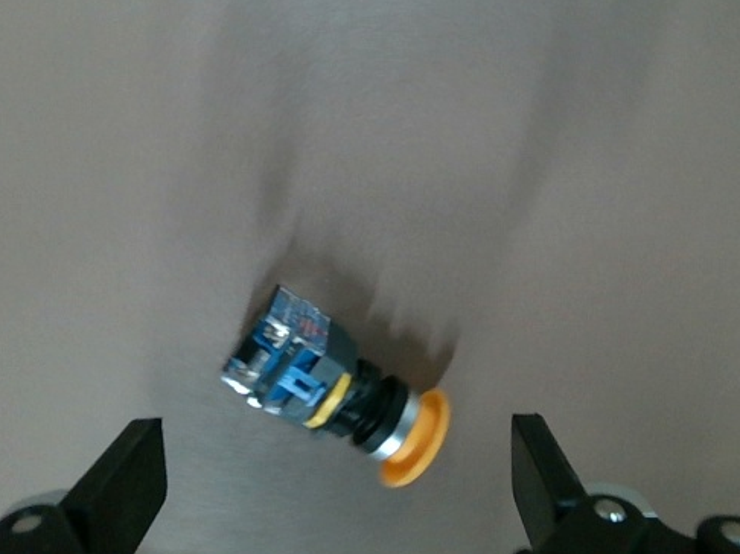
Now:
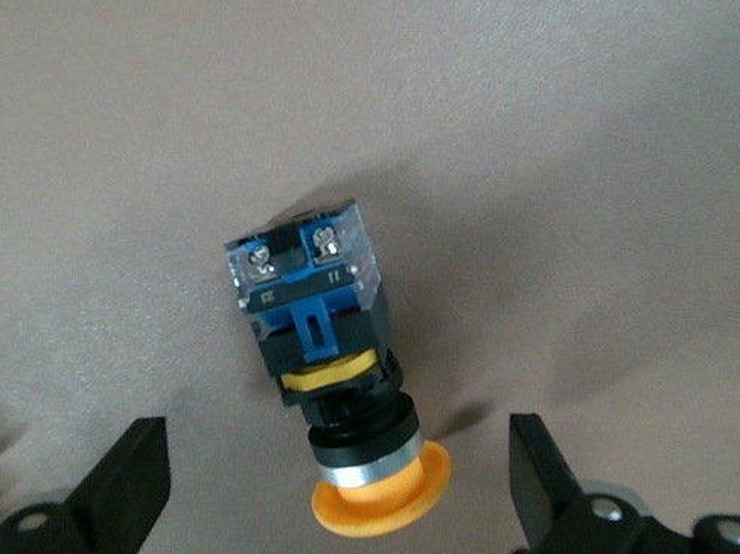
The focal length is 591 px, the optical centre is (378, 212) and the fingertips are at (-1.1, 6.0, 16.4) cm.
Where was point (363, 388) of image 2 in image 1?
[354, 397]
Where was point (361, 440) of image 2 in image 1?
[380, 422]
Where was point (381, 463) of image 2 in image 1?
[400, 427]
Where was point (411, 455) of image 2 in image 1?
[415, 411]
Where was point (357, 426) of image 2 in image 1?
[372, 416]
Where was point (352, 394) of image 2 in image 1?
[350, 406]
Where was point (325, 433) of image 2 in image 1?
[359, 432]
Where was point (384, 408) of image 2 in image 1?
[379, 396]
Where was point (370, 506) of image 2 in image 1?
[407, 459]
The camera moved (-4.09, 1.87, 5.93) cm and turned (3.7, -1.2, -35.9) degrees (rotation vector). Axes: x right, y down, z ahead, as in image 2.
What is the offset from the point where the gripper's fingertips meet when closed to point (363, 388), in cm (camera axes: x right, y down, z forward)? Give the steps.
Match in image 1: (354, 397)
Lens distortion: small
Without the rotation = (354, 397) rotated by (-3.7, 1.2, 35.9) degrees = (248, 390)
Disparity in x = 248 - 363 = -115 px
Pixels from centre = 248 - 378 = -130 px
Depth = (focal length * move right - pixels from centre * move ahead) / disparity = (591 * (-4.09) - (-130) * 5.93) / (-115) = (-2417.19 - (-770.9)) / (-115) = -1646.29 / (-115) = 14.3 cm
Right of the camera = (x - centre x) * depth / focal length = (363 - 378) * 14.3 / 591 = -0.4 cm
Down from the camera = (y - centre y) * depth / focal length = (388 - 212) * 14.3 / 591 = 4.3 cm
Offset = (right, down, depth) - fingertips = (-0.4, 4.3, 14.3) - (-1.1, 6.0, 16.4) = (0.7, -1.7, -2.1) cm
Between the fingers? no
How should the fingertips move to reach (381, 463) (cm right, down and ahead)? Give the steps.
Match in image 1: (400, 427)
Lens distortion: small
Without the rotation = (400, 427) rotated by (-3.7, 1.2, 35.9) degrees = (267, 443)
Disparity in x = 267 - 381 = -114 px
Pixels from centre = 267 - 378 = -111 px
Depth = (focal length * move right - pixels from centre * move ahead) / disparity = (591 * (-4.09) - (-111) * 5.93) / (-114) = (-2417.19 - (-658.23)) / (-114) = -1758.96 / (-114) = 15.4 cm
Right of the camera = (x - centre x) * depth / focal length = (381 - 378) * 15.4 / 591 = 0.1 cm
Down from the camera = (y - centre y) * depth / focal length = (463 - 212) * 15.4 / 591 = 6.5 cm
Offset = (right, down, depth) - fingertips = (0.1, 6.5, 15.4) - (-1.1, 6.0, 16.4) = (1.2, 0.5, -1.0) cm
Between the fingers? yes
